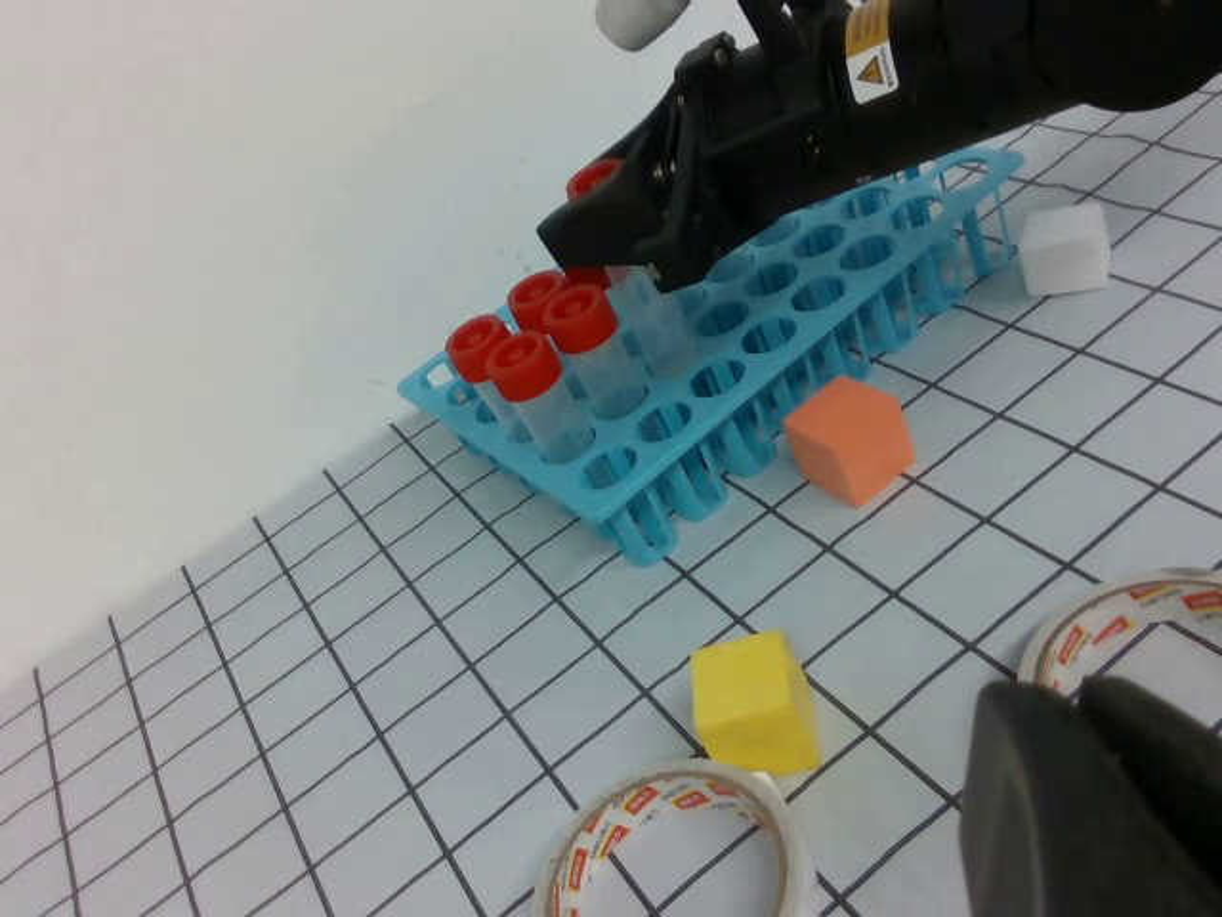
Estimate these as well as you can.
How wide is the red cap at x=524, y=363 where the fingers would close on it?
I'd put it at 1.1 inches.
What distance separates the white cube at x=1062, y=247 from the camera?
It's 21.0 inches away.
